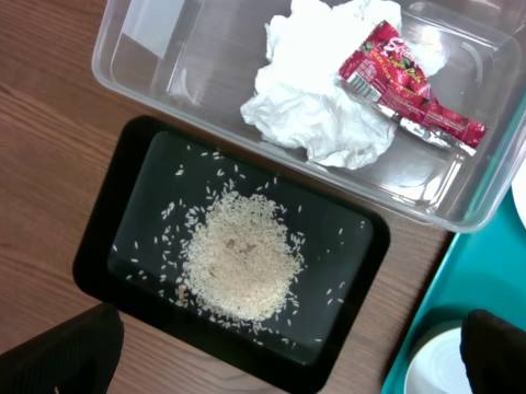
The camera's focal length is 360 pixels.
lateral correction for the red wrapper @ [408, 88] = right
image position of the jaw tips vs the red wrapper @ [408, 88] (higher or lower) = lower
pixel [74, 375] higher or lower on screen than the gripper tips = lower
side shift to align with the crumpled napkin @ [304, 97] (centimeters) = 1.0 to the right
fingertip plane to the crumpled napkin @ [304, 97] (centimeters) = 26.8
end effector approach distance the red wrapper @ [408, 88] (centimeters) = 25.4
